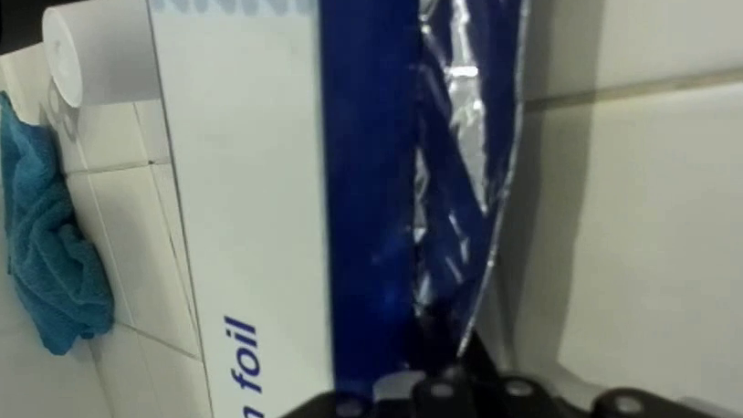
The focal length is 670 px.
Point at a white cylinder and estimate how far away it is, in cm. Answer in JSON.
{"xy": [111, 49], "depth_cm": 25.5}
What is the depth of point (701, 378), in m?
0.140
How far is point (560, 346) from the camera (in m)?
0.168
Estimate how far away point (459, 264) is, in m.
0.146
